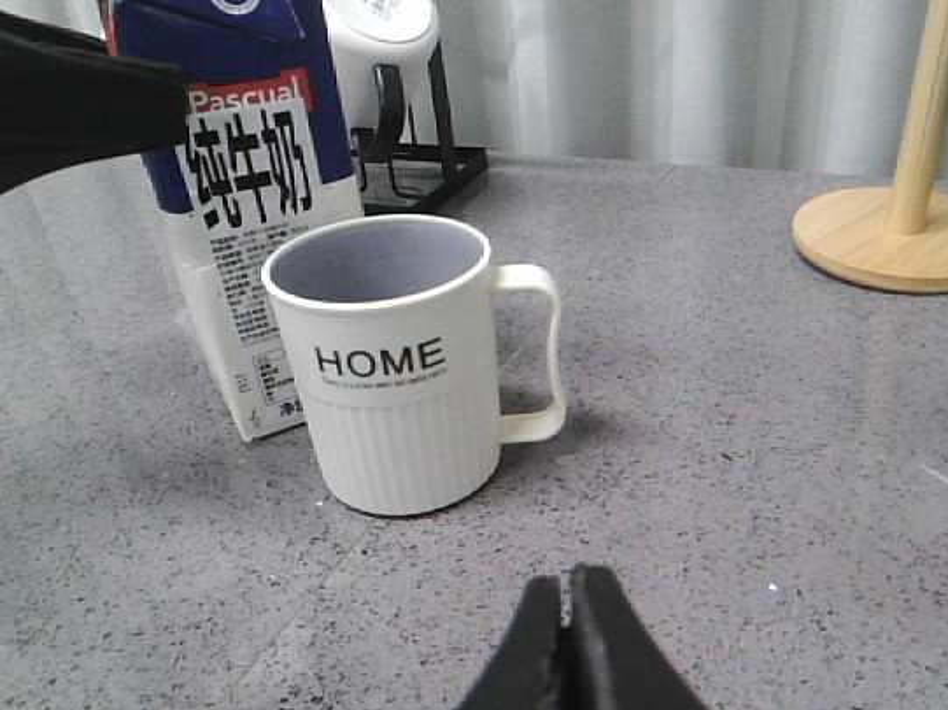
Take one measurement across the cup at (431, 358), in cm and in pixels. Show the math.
Physical size: about 11.5 cm
Edge pixels: (388, 216), (472, 491)
Size in pixels = sqrt((472 - 388)^2 + (491 - 216)^2) = 288 px
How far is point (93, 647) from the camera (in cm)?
29.5
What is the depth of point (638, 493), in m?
0.348
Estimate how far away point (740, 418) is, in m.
0.388
